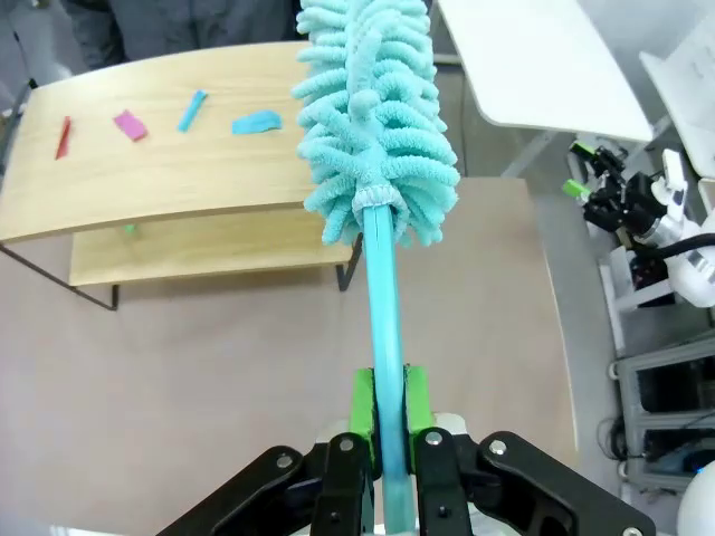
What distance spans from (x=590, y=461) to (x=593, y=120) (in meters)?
1.539

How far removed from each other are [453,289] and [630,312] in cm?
169.2

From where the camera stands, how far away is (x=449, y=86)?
6.395ft

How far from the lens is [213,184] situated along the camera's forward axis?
1.070 feet

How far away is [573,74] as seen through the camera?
0.927m

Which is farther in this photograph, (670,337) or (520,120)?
(670,337)

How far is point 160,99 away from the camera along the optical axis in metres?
0.342

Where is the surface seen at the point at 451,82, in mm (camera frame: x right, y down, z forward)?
(481, -1025, 1960)

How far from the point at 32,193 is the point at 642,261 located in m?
2.235

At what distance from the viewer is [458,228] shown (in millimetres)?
732

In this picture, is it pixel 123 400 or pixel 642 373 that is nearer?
pixel 123 400

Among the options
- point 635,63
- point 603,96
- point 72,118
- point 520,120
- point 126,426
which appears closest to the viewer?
point 72,118

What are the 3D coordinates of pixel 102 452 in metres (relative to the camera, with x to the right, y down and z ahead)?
(-0.433, 0.297, 0.536)

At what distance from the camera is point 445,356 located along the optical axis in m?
0.666

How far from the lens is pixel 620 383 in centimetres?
162.3

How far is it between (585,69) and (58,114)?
4.041 ft

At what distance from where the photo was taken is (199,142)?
33.6cm
